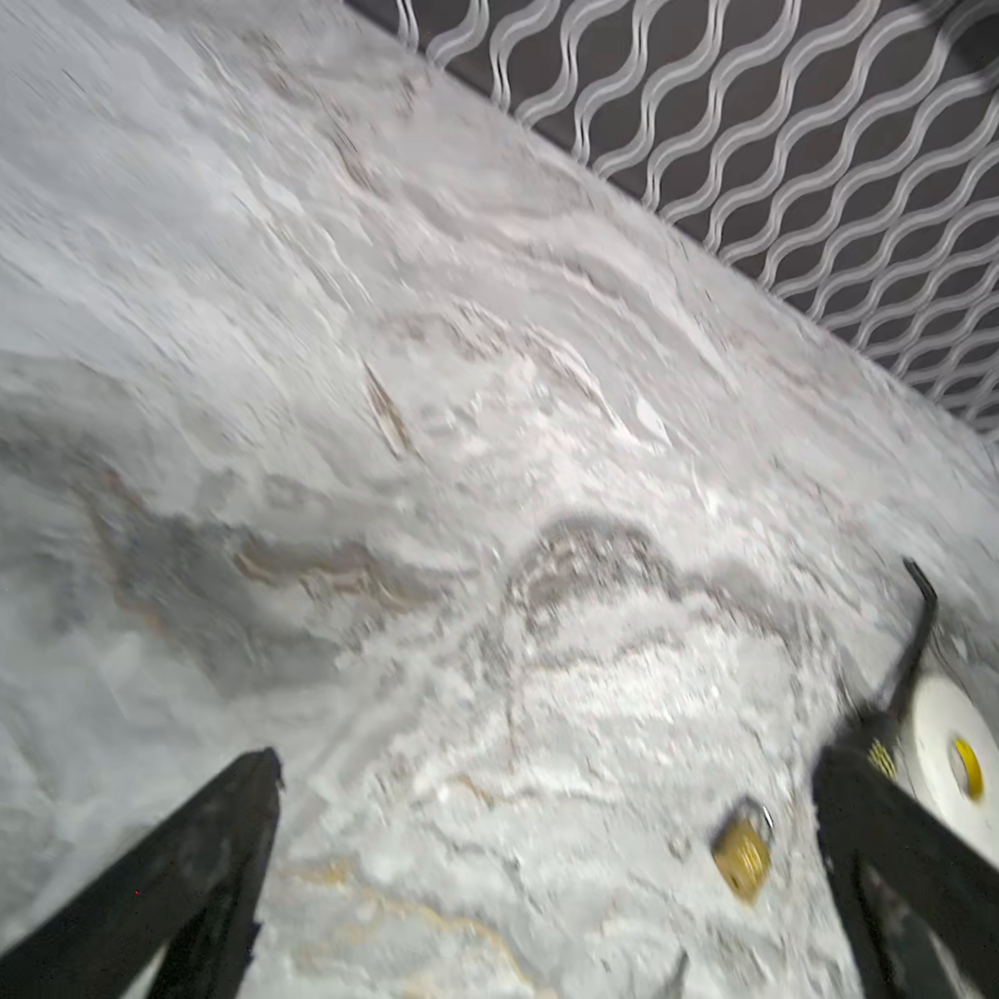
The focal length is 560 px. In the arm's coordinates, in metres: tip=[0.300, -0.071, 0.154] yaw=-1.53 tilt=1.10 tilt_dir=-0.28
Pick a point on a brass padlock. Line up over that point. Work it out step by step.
Brass padlock: at (740, 847)
Where the gripper would land: (333, 813)
Offset right in the picture ≈ 0.196 m
Offset up in the picture ≈ -0.014 m
Picture right, in the arm's axes = (cos(yaw), sin(yaw)) = (cos(-1.53), sin(-1.53)) = (0.041, -0.999)
Picture up, in the arm's axes = (-sin(yaw), cos(yaw)) = (0.999, 0.041)
Move = offset right · picture right + offset up · picture up = 0.196 · (0.041, -0.999) + (-0.014) · (0.999, 0.041) = (-0.006, -0.196) m
New position = tip + move = (0.300, -0.071) + (-0.006, -0.196) = (0.294, -0.267) m
Length of the move = √((-0.006)² + (-0.196)²) = 0.196 m
Already lined up (within 0.02 m)? 0.196 ≥ 0.02, so no
